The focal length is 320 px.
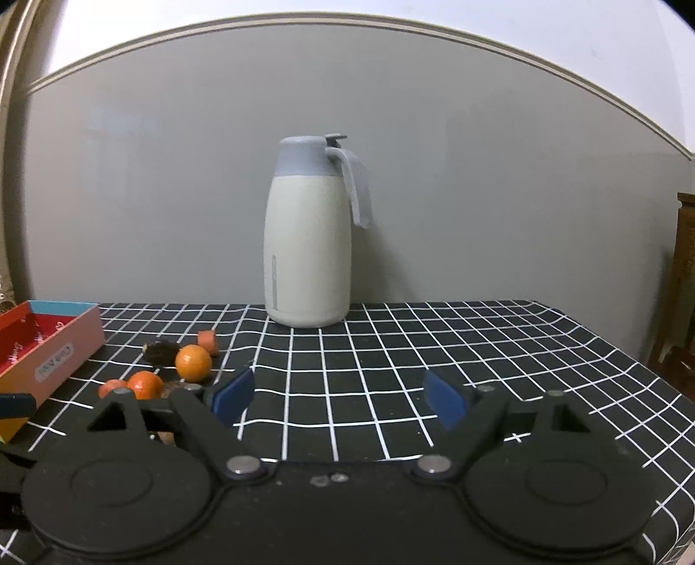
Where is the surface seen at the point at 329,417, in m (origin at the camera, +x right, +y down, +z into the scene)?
(-0.009, 0.107, 0.265)

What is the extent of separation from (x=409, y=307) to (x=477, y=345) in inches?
6.39

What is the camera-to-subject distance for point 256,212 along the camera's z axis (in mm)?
527

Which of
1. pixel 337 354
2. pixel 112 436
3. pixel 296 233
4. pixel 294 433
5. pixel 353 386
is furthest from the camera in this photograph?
pixel 296 233

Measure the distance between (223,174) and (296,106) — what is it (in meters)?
0.172

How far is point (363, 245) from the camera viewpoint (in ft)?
1.813

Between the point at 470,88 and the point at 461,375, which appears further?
the point at 470,88

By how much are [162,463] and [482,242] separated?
2.008 ft

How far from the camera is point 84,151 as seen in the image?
45.8 cm

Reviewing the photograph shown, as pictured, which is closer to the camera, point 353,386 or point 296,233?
point 353,386

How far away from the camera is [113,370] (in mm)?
298

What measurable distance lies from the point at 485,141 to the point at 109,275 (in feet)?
2.562

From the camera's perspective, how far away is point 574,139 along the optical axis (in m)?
0.515

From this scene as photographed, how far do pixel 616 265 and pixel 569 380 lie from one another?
0.570 metres

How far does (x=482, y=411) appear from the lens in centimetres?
7.5

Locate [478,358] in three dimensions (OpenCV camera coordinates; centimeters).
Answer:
(17.0, 8.0, 36.4)

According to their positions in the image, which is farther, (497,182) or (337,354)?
(497,182)

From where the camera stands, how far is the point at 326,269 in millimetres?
429

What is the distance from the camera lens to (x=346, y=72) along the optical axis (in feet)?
1.539

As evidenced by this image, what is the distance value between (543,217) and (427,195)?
26.8 cm

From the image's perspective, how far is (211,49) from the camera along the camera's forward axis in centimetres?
43.4

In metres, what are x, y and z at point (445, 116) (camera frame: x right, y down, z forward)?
(0.191, -0.320, 0.499)

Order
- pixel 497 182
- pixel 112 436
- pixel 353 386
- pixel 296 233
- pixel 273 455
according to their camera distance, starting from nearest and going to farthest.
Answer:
pixel 112 436 < pixel 273 455 < pixel 353 386 < pixel 296 233 < pixel 497 182
